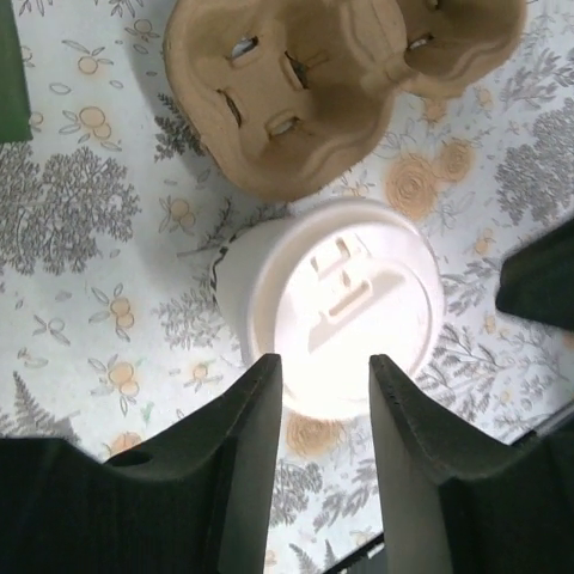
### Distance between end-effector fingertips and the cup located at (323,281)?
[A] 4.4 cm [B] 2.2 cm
[A]

